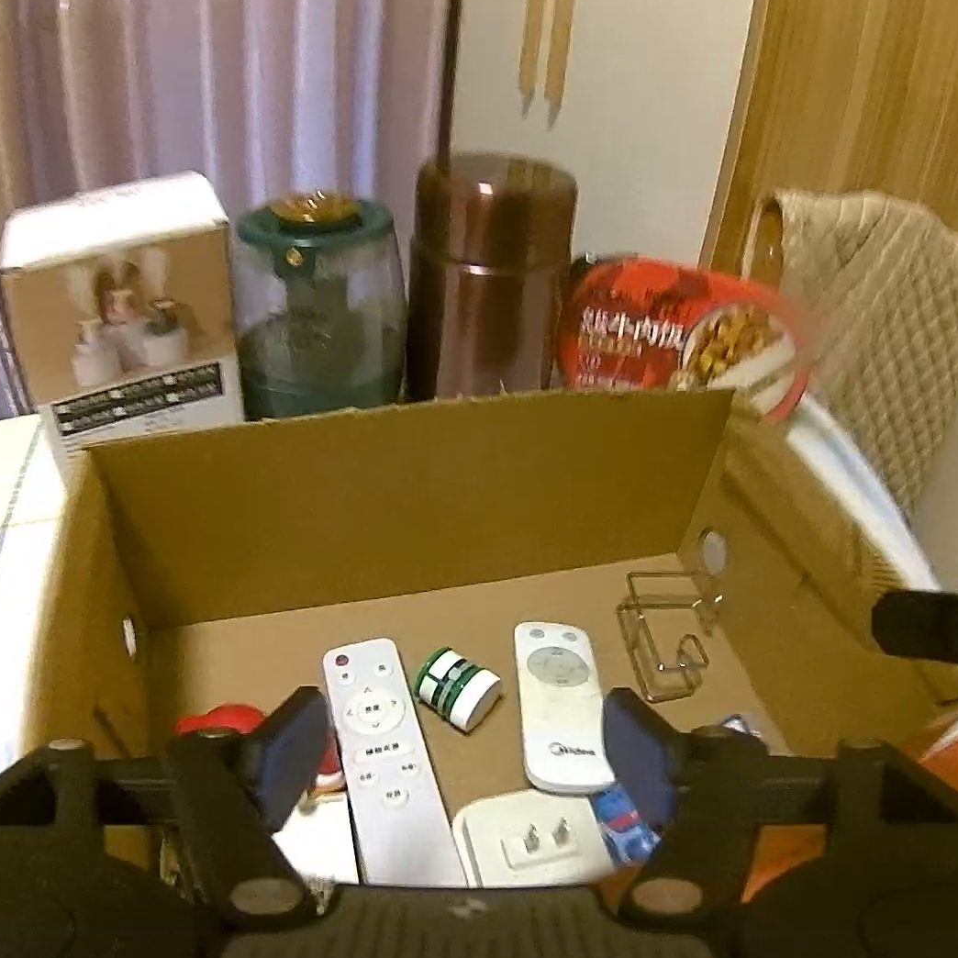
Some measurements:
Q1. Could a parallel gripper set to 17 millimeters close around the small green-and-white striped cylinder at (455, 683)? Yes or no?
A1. No

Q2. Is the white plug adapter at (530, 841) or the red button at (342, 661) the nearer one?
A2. The white plug adapter

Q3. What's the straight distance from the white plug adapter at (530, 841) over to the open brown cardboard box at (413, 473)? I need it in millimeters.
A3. 176 millimeters

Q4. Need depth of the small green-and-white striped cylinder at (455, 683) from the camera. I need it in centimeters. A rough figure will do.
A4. 32 centimeters

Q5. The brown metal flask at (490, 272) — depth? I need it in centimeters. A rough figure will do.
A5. 42 centimeters

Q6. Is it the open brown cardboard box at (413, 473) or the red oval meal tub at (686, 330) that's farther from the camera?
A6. The red oval meal tub

